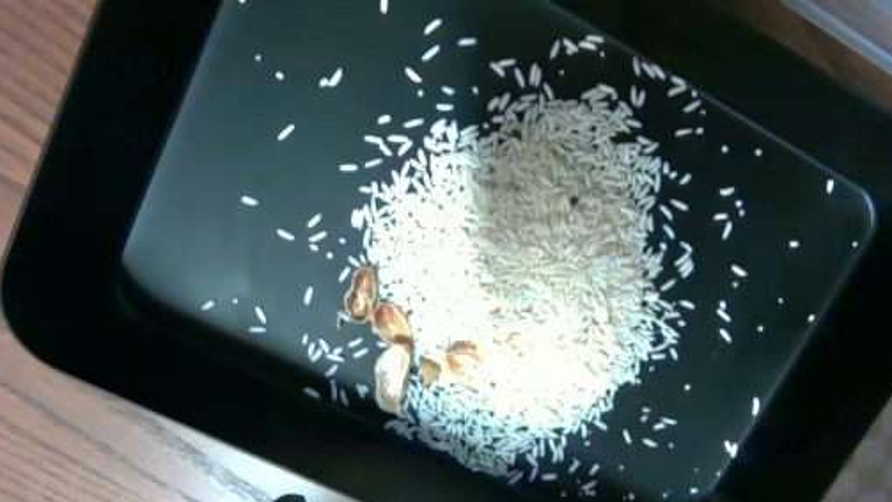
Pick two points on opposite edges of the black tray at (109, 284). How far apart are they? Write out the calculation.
Actual size ≈ 26.9 cm
Edge pixels: (82, 57), (883, 404)
Size in pixels = √((883 − 82)² + (404 − 57)²) = 873 px
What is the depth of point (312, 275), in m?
0.211
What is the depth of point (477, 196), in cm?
20.7
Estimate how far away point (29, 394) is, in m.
0.218
